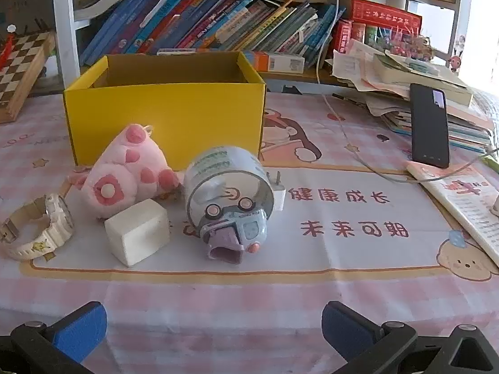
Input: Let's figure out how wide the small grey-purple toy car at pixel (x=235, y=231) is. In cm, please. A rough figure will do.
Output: It measures about 6 centimetres.
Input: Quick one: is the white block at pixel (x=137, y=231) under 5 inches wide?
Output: yes
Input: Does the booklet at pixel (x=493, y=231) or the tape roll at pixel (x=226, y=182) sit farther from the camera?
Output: The booklet is further.
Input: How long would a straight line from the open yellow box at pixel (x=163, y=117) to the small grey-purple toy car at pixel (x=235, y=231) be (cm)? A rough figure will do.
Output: 17 centimetres or so.
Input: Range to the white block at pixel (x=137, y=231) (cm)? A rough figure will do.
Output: It's about 28 centimetres away.
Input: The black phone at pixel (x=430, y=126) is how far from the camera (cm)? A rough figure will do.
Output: Approximately 48 centimetres.
